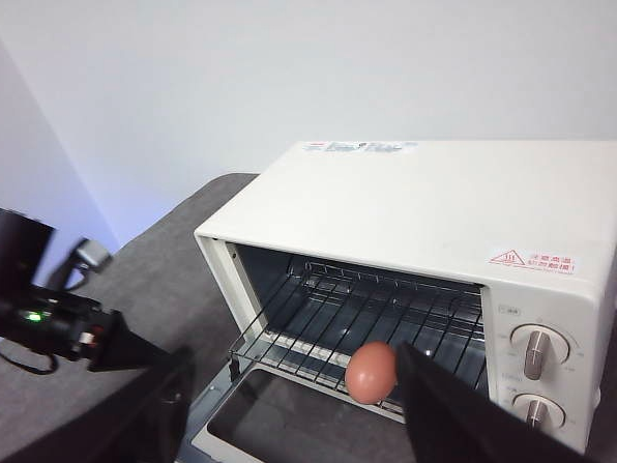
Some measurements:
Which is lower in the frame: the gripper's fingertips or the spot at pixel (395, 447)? the spot at pixel (395, 447)
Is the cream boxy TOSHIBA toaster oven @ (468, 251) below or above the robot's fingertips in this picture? above
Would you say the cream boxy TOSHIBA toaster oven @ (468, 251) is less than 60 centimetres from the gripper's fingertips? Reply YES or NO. YES
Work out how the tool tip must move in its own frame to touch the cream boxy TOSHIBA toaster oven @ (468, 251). right: 12.7 centimetres, down: 5.4 centimetres, forward: 21.3 centimetres
